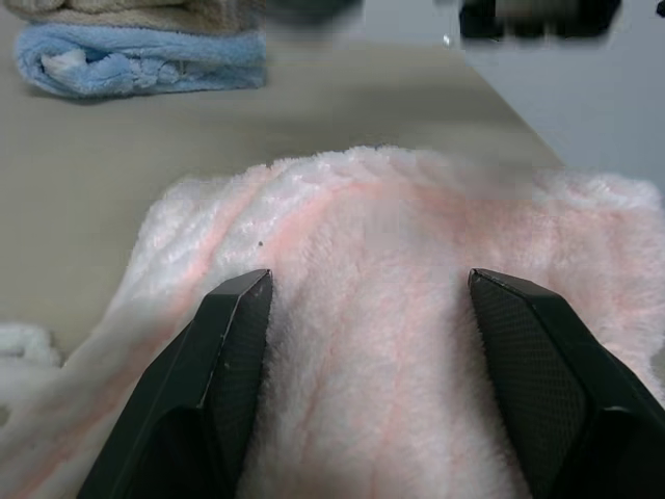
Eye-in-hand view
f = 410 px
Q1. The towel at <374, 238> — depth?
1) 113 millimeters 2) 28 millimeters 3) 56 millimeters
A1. 1) 113 millimeters

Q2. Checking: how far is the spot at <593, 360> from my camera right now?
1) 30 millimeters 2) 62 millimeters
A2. 2) 62 millimeters

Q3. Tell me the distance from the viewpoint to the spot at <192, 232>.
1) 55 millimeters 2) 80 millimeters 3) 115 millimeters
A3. 3) 115 millimeters

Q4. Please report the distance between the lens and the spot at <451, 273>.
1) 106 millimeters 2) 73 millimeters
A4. 1) 106 millimeters

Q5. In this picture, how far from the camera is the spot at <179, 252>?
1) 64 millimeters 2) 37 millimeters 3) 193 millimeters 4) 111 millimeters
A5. 4) 111 millimeters

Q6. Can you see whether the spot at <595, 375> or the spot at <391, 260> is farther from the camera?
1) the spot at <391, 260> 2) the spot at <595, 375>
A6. 1) the spot at <391, 260>

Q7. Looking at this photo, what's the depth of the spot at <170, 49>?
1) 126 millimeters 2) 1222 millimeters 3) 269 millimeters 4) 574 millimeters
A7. 3) 269 millimeters

